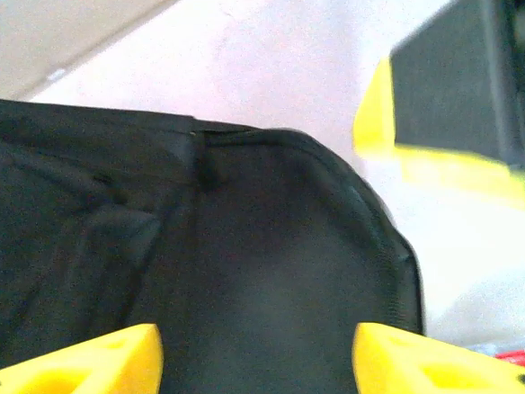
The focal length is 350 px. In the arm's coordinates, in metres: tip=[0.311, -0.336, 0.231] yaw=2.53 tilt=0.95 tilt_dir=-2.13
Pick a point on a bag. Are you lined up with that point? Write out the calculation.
Bag: pixel (231, 236)
Where the gripper would land, going straight down: (275, 378)
Offset right in the picture ≈ -0.030 m
Offset up in the picture ≈ 0.101 m
Picture right, in the arm's axes = (cos(yaw), sin(yaw)) = (cos(2.53), sin(2.53)) = (-0.819, 0.574)
Picture up, in the arm's axes = (-sin(yaw), cos(yaw)) = (-0.574, -0.819)
Move = offset right × picture right + offset up × picture up = -0.030 × (-0.819, 0.574) + 0.101 × (-0.574, -0.819) = (-0.033, -0.100) m
New position = tip + move = (0.311, -0.336) + (-0.033, -0.100) = (0.278, -0.436) m
Distance to move = √((-0.033)² + (-0.100)²) = 0.105 m
Lined up (within 0.02 m)? 0.105 ≥ 0.02, so no
